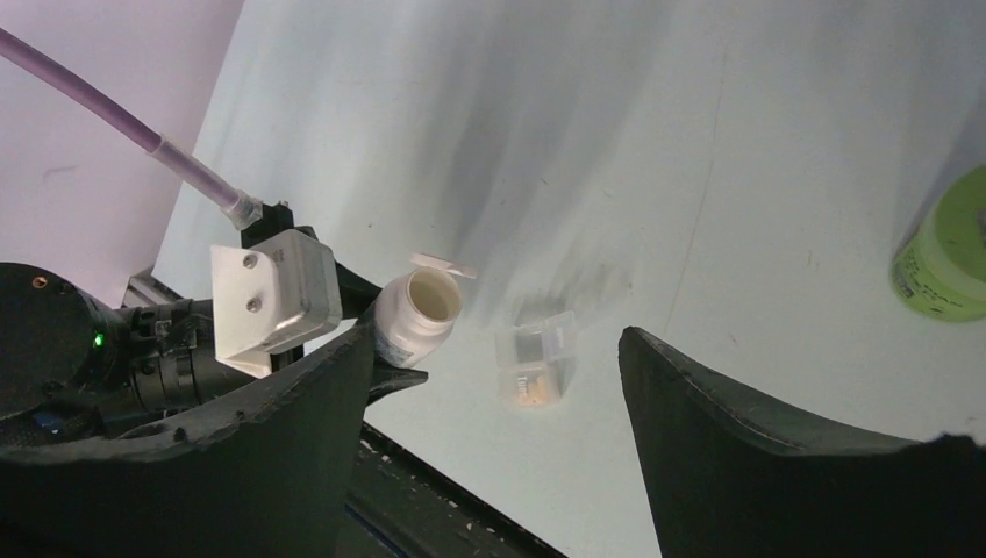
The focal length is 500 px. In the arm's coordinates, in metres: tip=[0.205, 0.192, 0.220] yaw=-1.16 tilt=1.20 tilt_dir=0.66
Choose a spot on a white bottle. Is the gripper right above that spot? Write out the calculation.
White bottle: at (419, 301)
Spot straight below the gripper: (667, 374)
Offset right in the image ≈ -0.108 m
Offset up in the image ≈ 0.038 m
Image right, in the arm's axes = (cos(yaw), sin(yaw)) = (cos(-1.16), sin(-1.16)) = (0.399, -0.917)
Image up, in the arm's axes = (-sin(yaw), cos(yaw)) = (0.917, 0.399)
Move = offset right * image right + offset up * image up = -0.108 * (0.399, -0.917) + 0.038 * (0.917, 0.399) = (-0.008, 0.114) m
New position = tip + move = (0.205, 0.192) + (-0.008, 0.114) = (0.197, 0.306) m
Length of the move = sqrt((-0.008)^2 + 0.114^2) = 0.114 m
Lined up (within 0.02 m)? 0.114 >= 0.02, so no
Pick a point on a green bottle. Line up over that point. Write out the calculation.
Green bottle: at (940, 264)
Spot straight below the gripper: (667, 374)
Offset right in the image ≈ 0.125 m
Offset up in the image ≈ 0.032 m
Image right, in the arm's axes = (cos(yaw), sin(yaw)) = (cos(-1.16), sin(-1.16)) = (0.399, -0.917)
Image up, in the arm's axes = (-sin(yaw), cos(yaw)) = (0.917, 0.399)
Move = offset right * image right + offset up * image up = 0.125 * (0.399, -0.917) + 0.032 * (0.917, 0.399) = (0.079, -0.102) m
New position = tip + move = (0.205, 0.192) + (0.079, -0.102) = (0.284, 0.090) m
Length of the move = sqrt(0.079^2 + (-0.102)^2) = 0.129 m
Already lined up (within 0.02 m)? 0.129 >= 0.02, so no
